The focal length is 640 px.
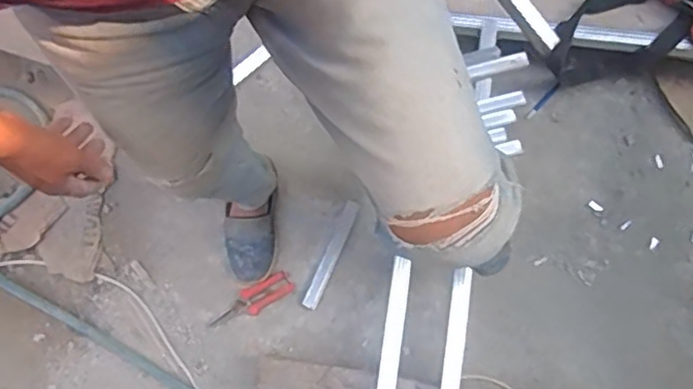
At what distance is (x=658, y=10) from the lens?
4.067 ft

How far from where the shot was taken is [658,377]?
1.239 metres

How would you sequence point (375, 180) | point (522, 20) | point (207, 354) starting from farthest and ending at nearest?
point (207, 354), point (522, 20), point (375, 180)

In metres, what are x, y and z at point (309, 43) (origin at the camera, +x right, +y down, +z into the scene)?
(-0.030, -0.122, 0.515)

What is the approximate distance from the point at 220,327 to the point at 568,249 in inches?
28.35

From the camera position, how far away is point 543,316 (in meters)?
1.278

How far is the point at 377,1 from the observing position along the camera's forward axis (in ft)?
1.541

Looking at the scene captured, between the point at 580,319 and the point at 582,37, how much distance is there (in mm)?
561

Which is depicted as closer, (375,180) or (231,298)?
(375,180)

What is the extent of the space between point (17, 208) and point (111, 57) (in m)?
0.864

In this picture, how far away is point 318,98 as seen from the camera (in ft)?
1.716

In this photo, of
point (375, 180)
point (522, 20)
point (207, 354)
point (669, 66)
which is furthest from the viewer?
point (669, 66)

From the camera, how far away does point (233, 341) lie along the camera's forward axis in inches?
47.13

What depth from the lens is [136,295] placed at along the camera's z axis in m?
1.252

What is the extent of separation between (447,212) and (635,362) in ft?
3.118

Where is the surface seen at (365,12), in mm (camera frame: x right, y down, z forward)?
(14, -134, 471)

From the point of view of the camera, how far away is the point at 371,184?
0.526m

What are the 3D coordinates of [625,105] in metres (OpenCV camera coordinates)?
(0.603, -0.193, 1.383)

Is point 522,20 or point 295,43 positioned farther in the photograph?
point 522,20

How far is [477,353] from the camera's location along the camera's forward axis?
1.240 meters

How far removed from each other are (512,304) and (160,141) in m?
0.826

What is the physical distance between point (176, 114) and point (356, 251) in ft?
1.971

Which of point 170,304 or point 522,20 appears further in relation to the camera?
point 170,304
